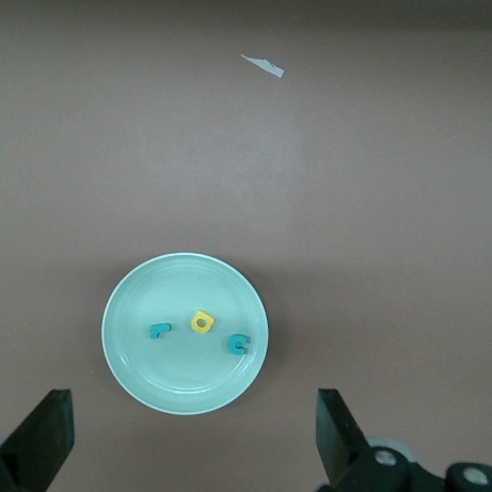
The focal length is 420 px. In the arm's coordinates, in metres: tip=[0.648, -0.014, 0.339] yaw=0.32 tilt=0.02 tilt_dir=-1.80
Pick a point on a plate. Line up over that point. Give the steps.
Plate: at (189, 369)
Spot straight below the gripper: (216, 265)
Gap right in the picture ≈ -0.037 m
Gap up in the picture ≈ -0.134 m
Picture right, in the arm's axes = (cos(yaw), sin(yaw)) = (cos(0.32), sin(0.32)) = (0.949, 0.315)
Picture up, in the arm's axes = (-sin(yaw), cos(yaw)) = (-0.315, 0.949)
Move = gap right × picture right + gap up × picture up = -0.037 × (0.949, 0.315) + (-0.134) × (-0.315, 0.949) = (0.007, -0.139) m
New position = tip + move = (0.648, -0.014) + (0.007, -0.139) = (0.655, -0.153) m
Distance to move = √(0.007² + (-0.139)²) = 0.139 m
Already lined up (within 0.02 m)? 0.139 ≥ 0.02, so no
